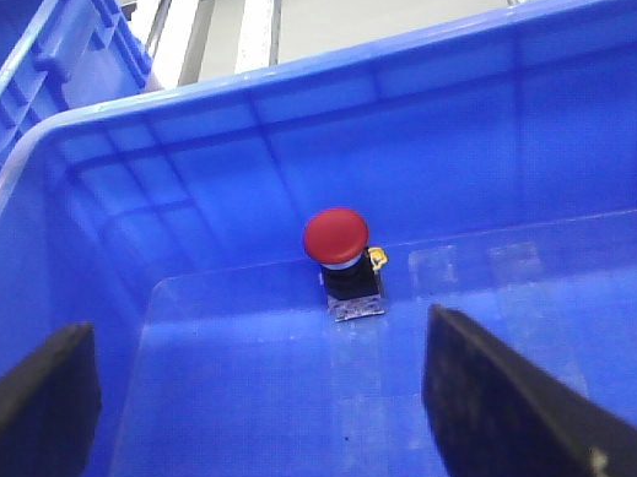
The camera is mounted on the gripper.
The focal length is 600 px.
1. Moving the crate located at (x=481, y=136) toward the red button: up or down, as seen in the picture?
1: up
2: down
2: down
2. Looking at the picture, are the fingertips to the right or to the left of the crate located at (x=481, y=136)?
1: left
2: right
1: left
3. If the red button stays perfectly still, does the gripper have to move to the right to line up with it?
1: Yes
2: No
1: Yes
